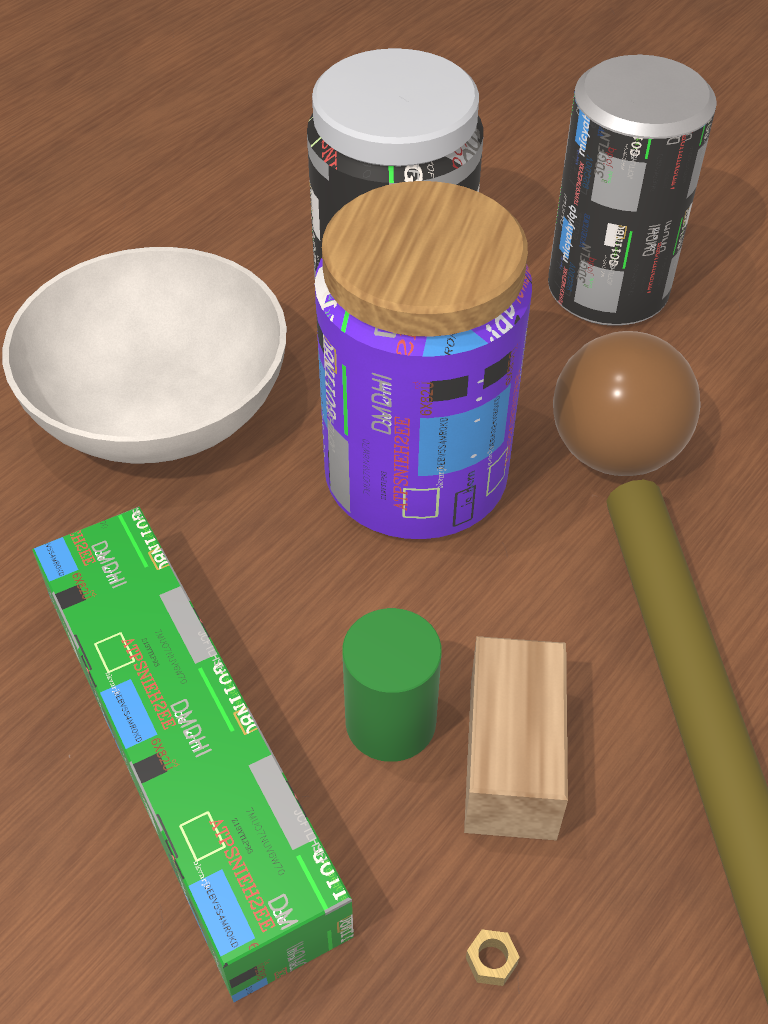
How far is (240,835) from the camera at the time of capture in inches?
16.39

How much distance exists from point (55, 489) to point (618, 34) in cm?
51.4

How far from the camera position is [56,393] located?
0.583 m

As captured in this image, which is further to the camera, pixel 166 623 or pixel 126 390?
pixel 126 390

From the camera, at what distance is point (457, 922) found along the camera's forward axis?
0.436 m

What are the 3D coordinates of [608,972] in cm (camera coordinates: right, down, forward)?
(8.0, 16.4, 42.5)

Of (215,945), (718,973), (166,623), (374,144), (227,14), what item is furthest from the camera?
(227,14)

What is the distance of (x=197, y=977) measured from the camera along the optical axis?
0.424 metres

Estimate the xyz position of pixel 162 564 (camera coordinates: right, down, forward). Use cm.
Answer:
(-9.1, 2.1, 48.9)

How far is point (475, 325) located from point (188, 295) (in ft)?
0.711

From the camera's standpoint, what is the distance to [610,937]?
17.04 inches

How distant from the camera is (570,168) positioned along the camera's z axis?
1.911ft

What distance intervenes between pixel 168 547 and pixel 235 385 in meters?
0.099

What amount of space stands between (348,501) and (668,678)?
0.523 ft

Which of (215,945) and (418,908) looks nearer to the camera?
(215,945)

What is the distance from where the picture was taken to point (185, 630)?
0.469 m

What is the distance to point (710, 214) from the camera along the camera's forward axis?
0.696 meters
